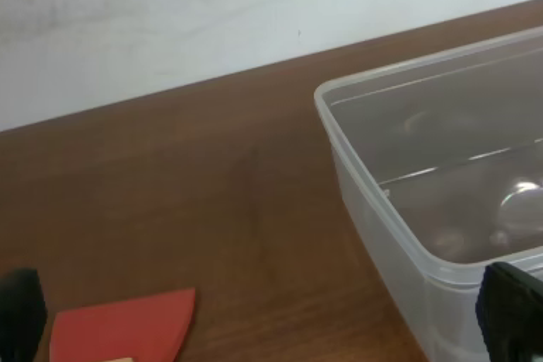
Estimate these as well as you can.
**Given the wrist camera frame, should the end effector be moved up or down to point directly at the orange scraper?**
Down

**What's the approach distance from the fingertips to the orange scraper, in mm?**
126 mm

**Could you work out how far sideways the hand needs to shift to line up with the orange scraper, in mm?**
Left 92 mm

